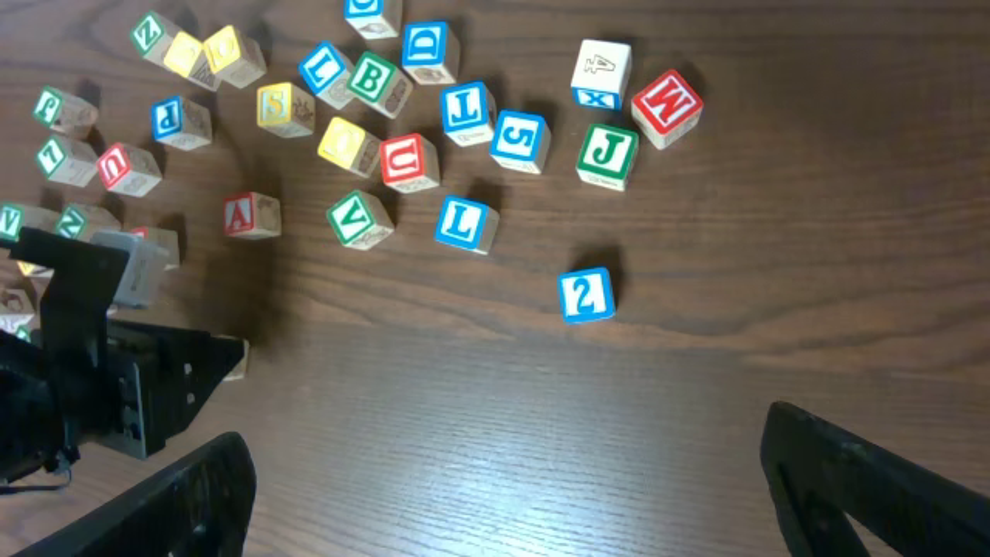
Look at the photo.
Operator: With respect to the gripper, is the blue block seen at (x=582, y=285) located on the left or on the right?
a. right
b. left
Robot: a
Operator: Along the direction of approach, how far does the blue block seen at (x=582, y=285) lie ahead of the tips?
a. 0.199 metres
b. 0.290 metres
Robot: a
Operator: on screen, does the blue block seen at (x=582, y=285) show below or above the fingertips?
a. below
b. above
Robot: b
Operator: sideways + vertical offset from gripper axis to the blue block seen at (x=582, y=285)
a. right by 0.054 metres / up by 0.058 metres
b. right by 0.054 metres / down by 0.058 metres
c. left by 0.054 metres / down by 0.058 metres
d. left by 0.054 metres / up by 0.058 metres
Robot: b
